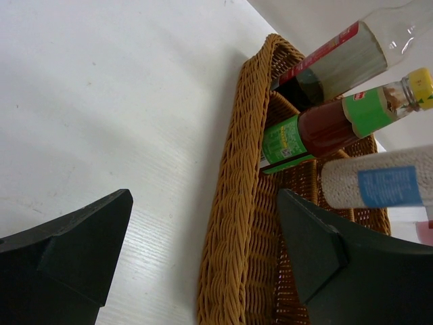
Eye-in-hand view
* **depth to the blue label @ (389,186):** 0.264m
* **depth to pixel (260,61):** 0.341m
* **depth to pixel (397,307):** 0.057m
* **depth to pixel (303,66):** 0.322m
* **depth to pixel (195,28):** 0.364m
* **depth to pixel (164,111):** 0.286m
